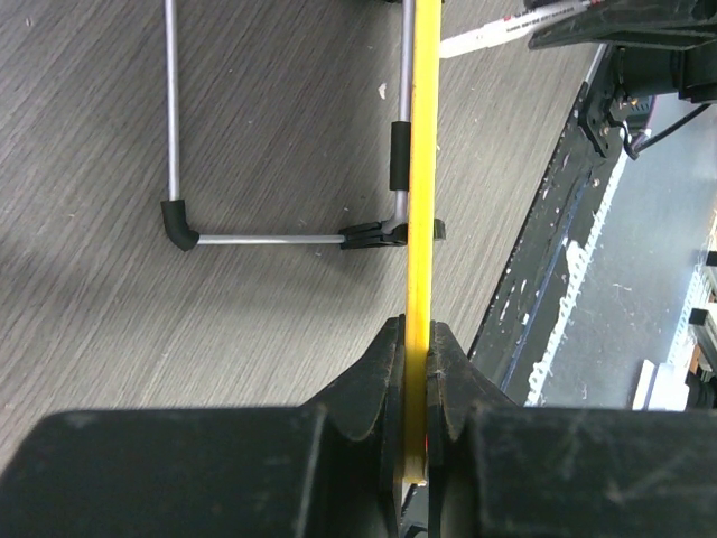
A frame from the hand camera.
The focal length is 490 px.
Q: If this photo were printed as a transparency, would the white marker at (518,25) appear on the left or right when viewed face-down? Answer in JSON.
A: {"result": "left"}
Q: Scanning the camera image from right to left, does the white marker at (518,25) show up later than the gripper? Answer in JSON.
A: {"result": "no"}
